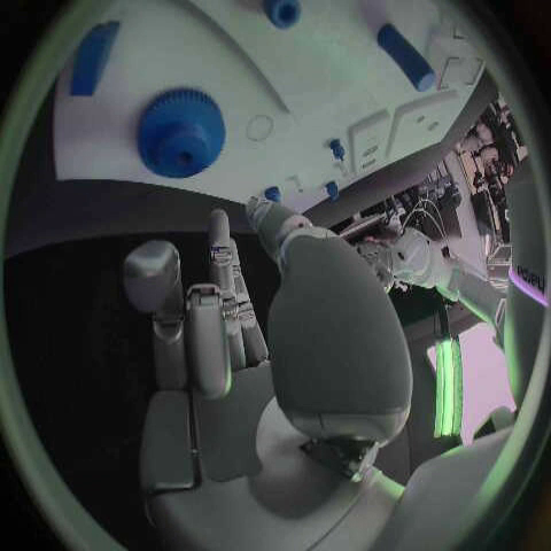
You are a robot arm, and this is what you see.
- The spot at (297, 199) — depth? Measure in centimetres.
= 27
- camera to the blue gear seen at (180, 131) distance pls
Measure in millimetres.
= 64
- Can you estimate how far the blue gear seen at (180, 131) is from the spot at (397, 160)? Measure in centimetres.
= 36
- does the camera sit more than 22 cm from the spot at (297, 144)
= nope
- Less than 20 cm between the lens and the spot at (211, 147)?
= yep
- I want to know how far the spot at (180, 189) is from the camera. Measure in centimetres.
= 14
